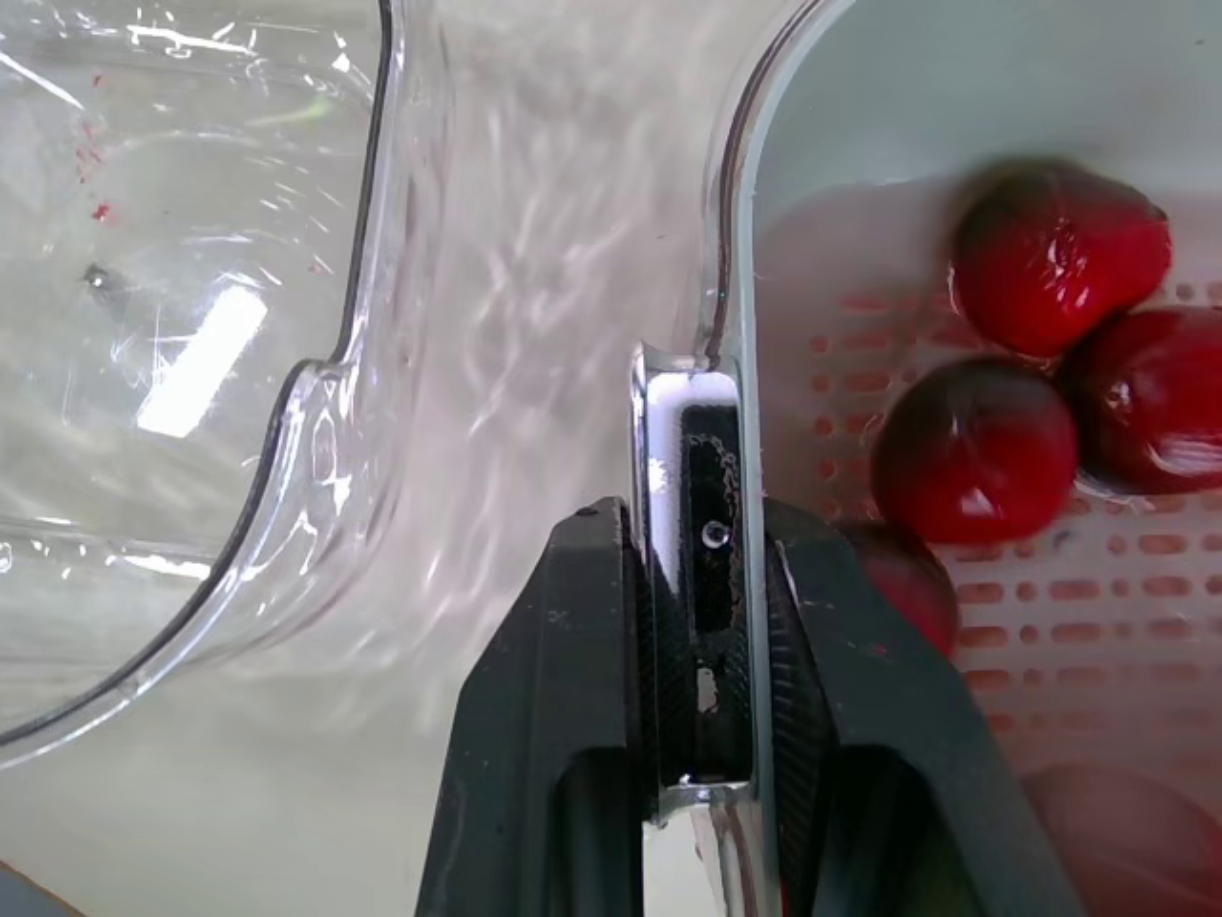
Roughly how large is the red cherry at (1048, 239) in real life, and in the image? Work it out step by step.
Real span ≈ 2.8 cm
Endpoints: (1009, 178), (1100, 321)
Span in the image = √((1100 − 1009)² + (321 − 178)²) = 169 px
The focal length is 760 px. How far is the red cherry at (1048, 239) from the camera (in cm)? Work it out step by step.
Depth = focal length × real span / span in the image = 760 × 2.8 / 169 = 12.6 cm
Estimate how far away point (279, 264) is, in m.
0.16
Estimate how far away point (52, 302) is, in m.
0.15
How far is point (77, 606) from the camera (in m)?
0.15
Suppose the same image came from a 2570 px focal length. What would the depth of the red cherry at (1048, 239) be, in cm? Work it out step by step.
Depth = focal length × real span / span in the image = 2570 × 2.8 / 169 = 42.6 cm
